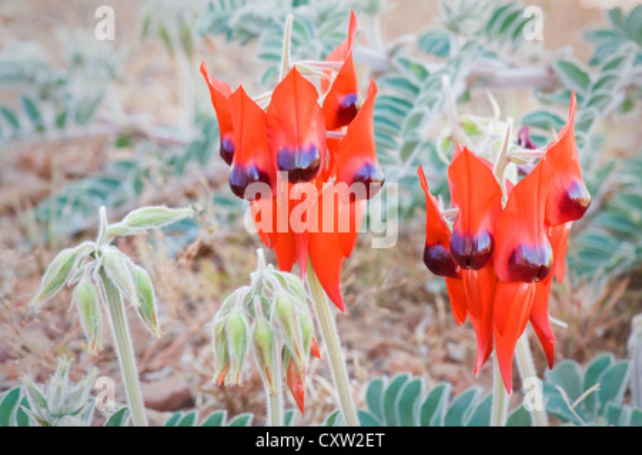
The green bud cluster at pixel [106, 268], length end to end? In mm, please.
~74mm

If you measured the cluster of red flowers at pixel [507, 246] with a tape, what would you get along its longest side? In mm, please.
~110mm

What's the straight distance from the plant stem at pixel [333, 348] over to the green bud cluster at pixel [106, 268]? In mm, please.
~98mm

